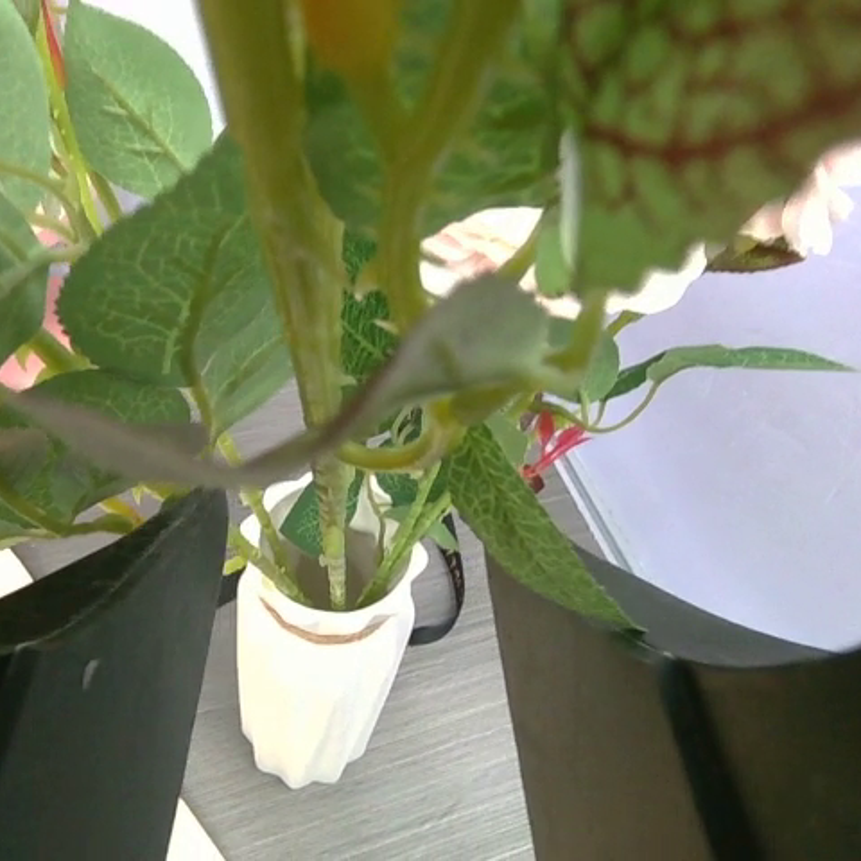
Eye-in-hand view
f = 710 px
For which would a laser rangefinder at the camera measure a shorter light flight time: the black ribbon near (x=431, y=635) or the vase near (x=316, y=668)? The vase
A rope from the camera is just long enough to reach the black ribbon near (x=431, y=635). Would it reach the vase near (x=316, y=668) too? Yes
